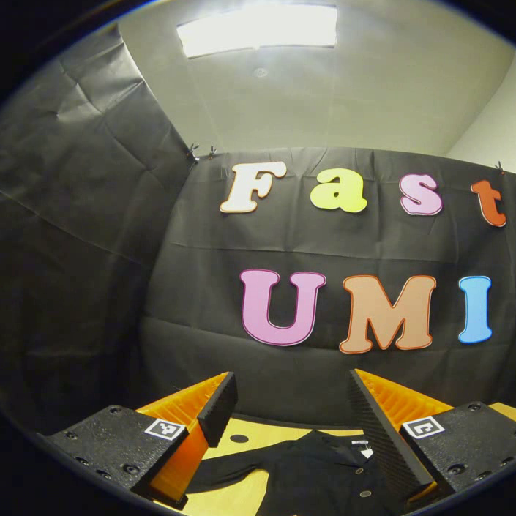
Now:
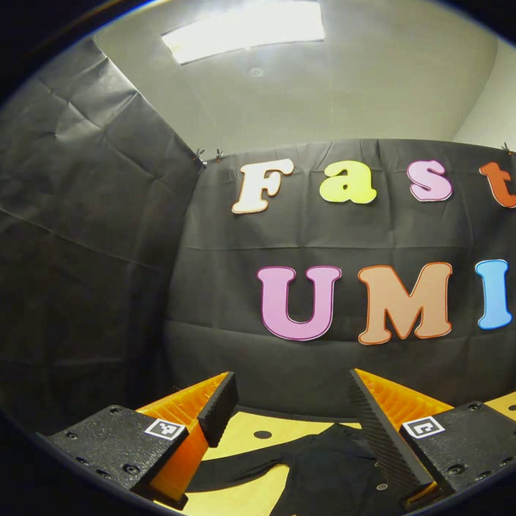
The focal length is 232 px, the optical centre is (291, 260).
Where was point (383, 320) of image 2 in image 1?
[364, 330]
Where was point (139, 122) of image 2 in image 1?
[139, 111]
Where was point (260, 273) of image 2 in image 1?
[244, 275]
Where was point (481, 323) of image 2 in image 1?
[462, 337]
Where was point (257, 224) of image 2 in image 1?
[244, 225]
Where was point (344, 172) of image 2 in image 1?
[336, 179]
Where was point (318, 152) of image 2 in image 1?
[313, 158]
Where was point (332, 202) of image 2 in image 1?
[322, 208]
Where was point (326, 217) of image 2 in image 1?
[314, 222]
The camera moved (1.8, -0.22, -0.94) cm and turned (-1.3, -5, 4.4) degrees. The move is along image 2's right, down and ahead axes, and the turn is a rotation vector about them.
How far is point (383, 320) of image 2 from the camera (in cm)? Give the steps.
In image 1: (364, 330)
Lens distortion: too large to triangulate
Depth by eye ≈ 68.6 cm
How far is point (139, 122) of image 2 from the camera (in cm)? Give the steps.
In image 1: (139, 111)
Lens distortion: too large to triangulate
Depth by eye ≈ 59.9 cm
